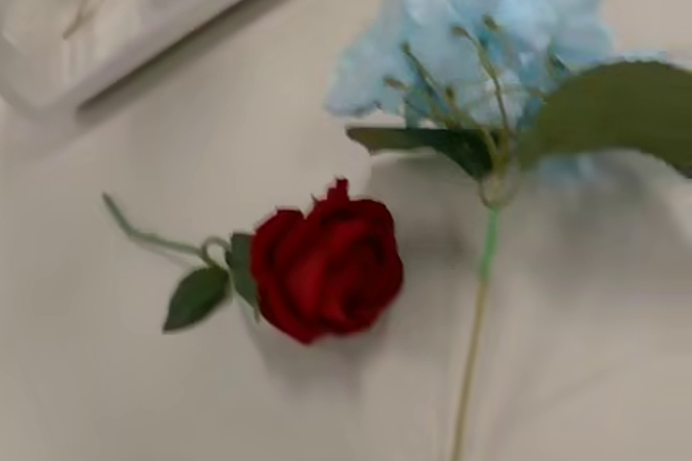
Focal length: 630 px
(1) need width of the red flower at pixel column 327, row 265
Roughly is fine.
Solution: Approximately 77 mm
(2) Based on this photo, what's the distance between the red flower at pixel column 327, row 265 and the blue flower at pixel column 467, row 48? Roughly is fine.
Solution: Approximately 125 mm
